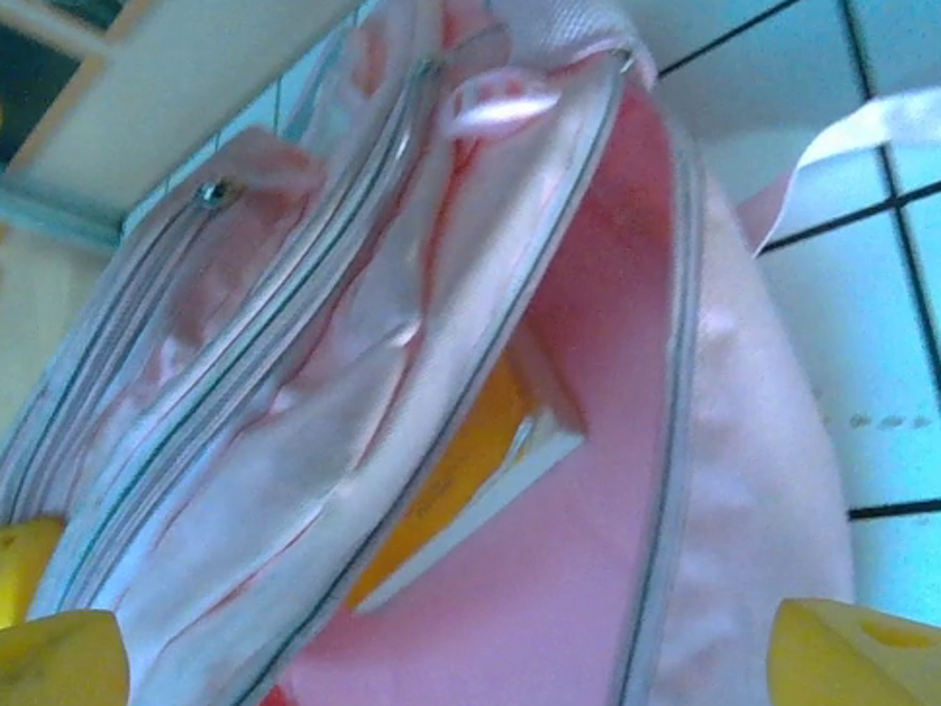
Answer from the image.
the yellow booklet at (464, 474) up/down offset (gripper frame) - down 4 inches
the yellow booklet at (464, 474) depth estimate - 11 inches
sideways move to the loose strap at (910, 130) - right 6 inches
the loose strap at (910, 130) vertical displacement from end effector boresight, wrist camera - up 1 inch
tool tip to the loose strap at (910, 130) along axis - 8 inches
